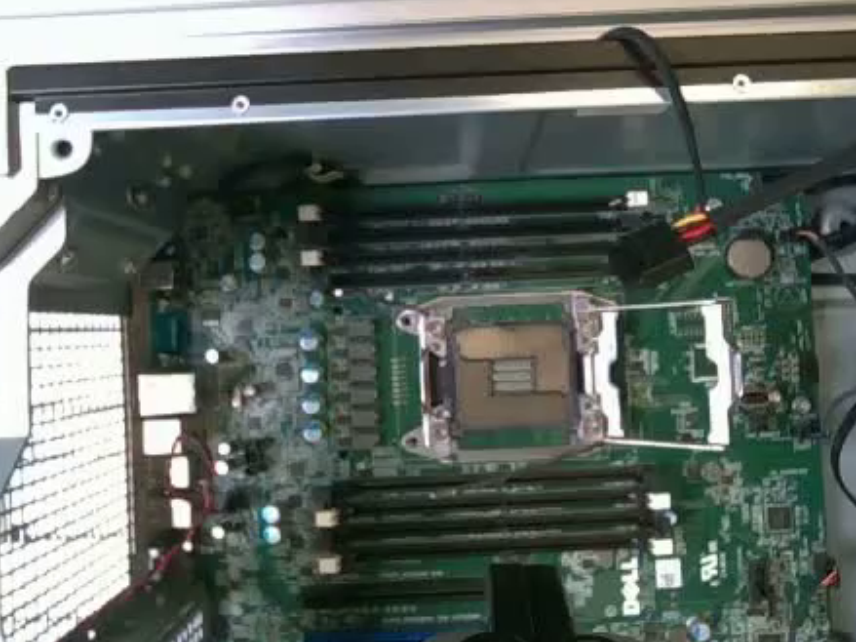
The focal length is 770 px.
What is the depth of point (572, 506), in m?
0.355
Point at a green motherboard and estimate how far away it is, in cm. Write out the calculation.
Position in the image: (439, 391)
Edge pixels: (208, 443), (816, 417)
Span in pixels = sqrt((816 - 208)^2 + (443 - 417)^2) = 609 px
True span: about 28.3 cm
Distance = focal length * true span / span in pixels = 770 * 28.3 / 609 = 35.8 cm
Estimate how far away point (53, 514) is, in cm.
24.5
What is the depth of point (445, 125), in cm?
26.5
